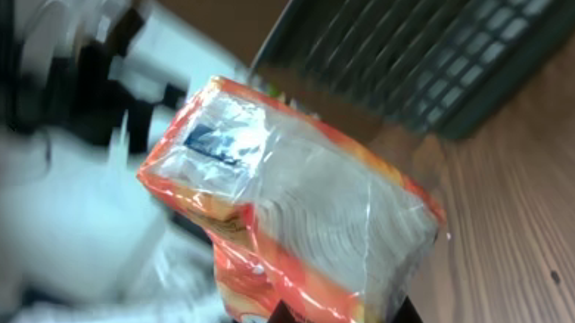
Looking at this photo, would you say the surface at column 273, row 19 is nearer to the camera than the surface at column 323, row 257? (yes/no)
no

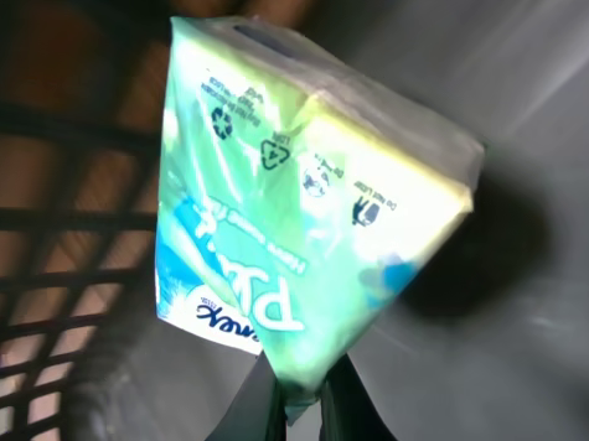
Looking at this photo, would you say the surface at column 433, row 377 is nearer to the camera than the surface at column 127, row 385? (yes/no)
yes

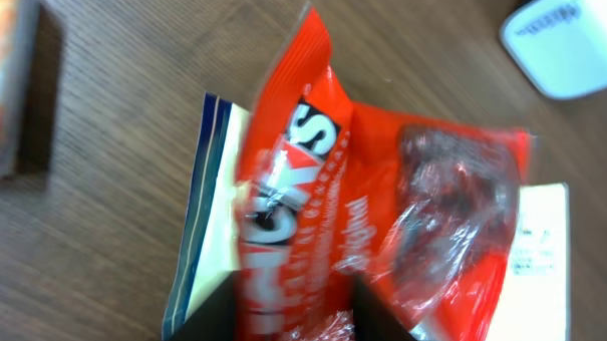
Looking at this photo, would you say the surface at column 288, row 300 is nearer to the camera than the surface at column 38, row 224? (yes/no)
yes

